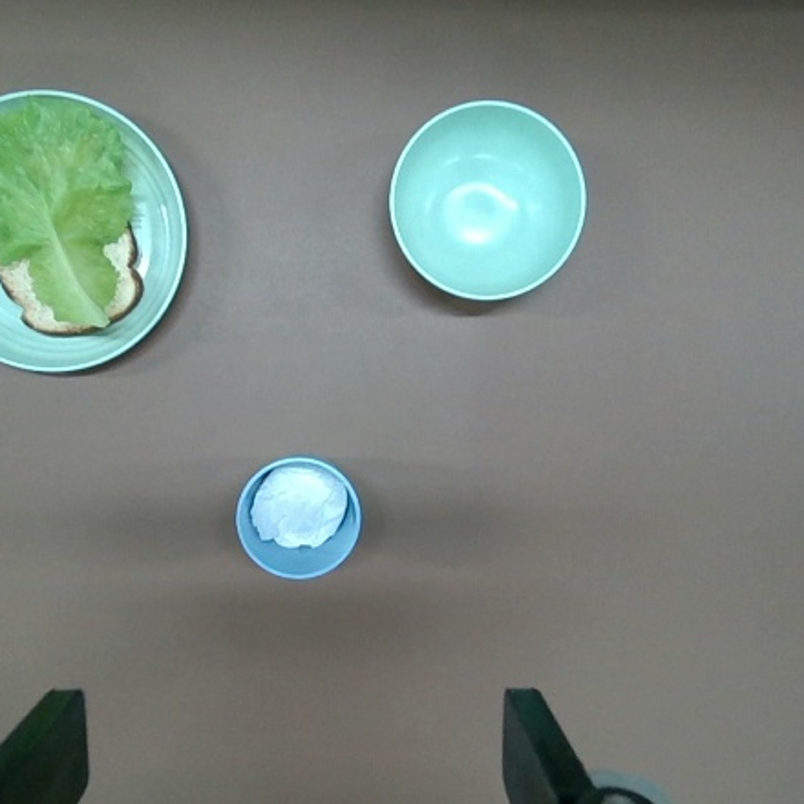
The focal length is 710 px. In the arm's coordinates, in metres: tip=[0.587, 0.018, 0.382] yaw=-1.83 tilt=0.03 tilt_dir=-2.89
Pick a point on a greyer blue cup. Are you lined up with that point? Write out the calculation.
Greyer blue cup: pixel (302, 518)
Spot straight below the gripper: (320, 470)
Error right in the picture ≈ -0.014 m
Error up in the picture ≈ -0.035 m
Picture right, in the arm's axes = (cos(yaw), sin(yaw)) = (cos(-1.83), sin(-1.83)) = (-0.256, -0.967)
Picture up, in the arm's axes = (-sin(yaw), cos(yaw)) = (0.967, -0.256)
Move = error right × picture right + error up × picture up = -0.014 × (-0.256, -0.967) + (-0.035) × (0.967, -0.256) = (-0.030, 0.022) m
New position = tip + move = (0.587, 0.018) + (-0.030, 0.022) = (0.557, 0.040) m
Length of the move = √((-0.030)² + 0.022²) = 0.037 m
Lined up (within 0.02 m)? 0.037 ≥ 0.02, so no
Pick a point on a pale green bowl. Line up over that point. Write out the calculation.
Pale green bowl: pixel (485, 200)
Spot straight below the gripper: (320, 470)
Error right in the picture ≈ 0.126 m
Error up in the picture ≈ 0.192 m
Picture right, in the arm's axes = (cos(yaw), sin(yaw)) = (cos(-1.83), sin(-1.83)) = (-0.256, -0.967)
Picture up, in the arm's axes = (-sin(yaw), cos(yaw)) = (0.967, -0.256)
Move = error right × picture right + error up × picture up = 0.126 × (-0.256, -0.967) + 0.192 × (0.967, -0.256) = (0.153, -0.171) m
New position = tip + move = (0.587, 0.018) + (0.153, -0.171) = (0.740, -0.153) m
Length of the move = √(0.153² + (-0.171)²) = 0.229 m
Lined up before moving (within 0.02 m)? 0.229 ≥ 0.02, so no
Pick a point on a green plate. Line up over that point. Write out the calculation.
Green plate: pixel (167, 231)
Spot straight below the gripper: (320, 470)
Error right in the picture ≈ -0.109 m
Error up in the picture ≈ 0.175 m
Picture right, in the arm's axes = (cos(yaw), sin(yaw)) = (cos(-1.83), sin(-1.83)) = (-0.256, -0.967)
Picture up, in the arm's axes = (-sin(yaw), cos(yaw)) = (0.967, -0.256)
Move = error right × picture right + error up × picture up = -0.109 × (-0.256, -0.967) + 0.175 × (0.967, -0.256) = (0.197, 0.061) m
New position = tip + move = (0.587, 0.018) + (0.197, 0.061) = (0.784, 0.079) m
Length of the move = √(0.197² + 0.061²) = 0.206 m
Lined up before moving (within 0.02 m)? 0.206 ≥ 0.02, so no
